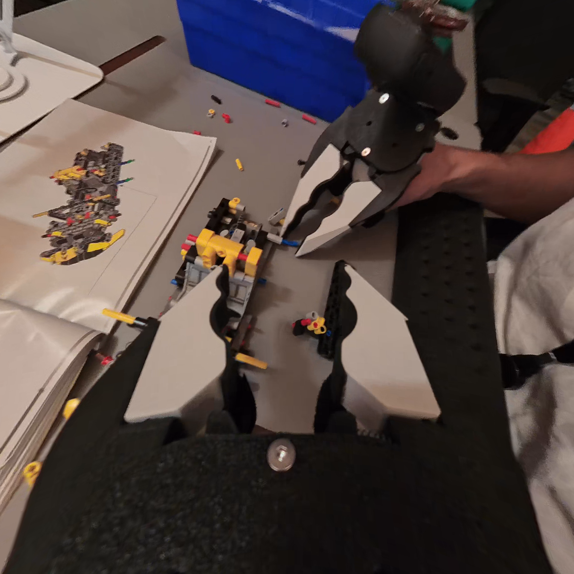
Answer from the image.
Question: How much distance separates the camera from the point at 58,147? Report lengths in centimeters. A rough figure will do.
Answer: 27 cm

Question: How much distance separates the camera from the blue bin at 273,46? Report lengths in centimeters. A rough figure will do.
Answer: 33 cm

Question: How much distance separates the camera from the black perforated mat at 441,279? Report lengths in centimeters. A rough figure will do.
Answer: 26 cm

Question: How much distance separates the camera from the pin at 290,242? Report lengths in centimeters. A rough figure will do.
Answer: 26 cm

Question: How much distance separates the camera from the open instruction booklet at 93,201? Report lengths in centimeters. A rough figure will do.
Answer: 25 cm

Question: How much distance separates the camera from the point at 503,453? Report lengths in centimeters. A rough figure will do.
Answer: 5 cm

